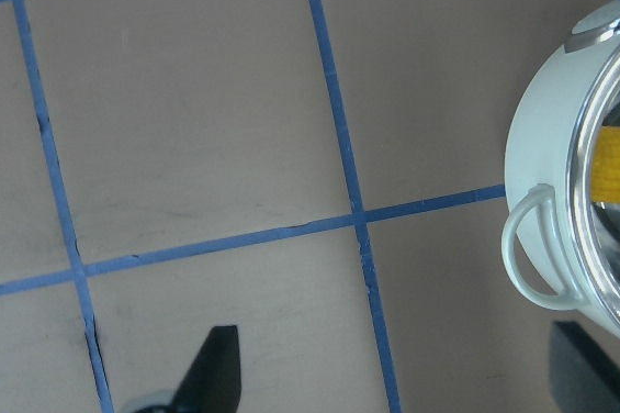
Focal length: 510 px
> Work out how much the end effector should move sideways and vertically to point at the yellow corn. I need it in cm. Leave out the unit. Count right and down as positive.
[15.8, -4.1]
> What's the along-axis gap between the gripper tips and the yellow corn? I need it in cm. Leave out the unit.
16.6
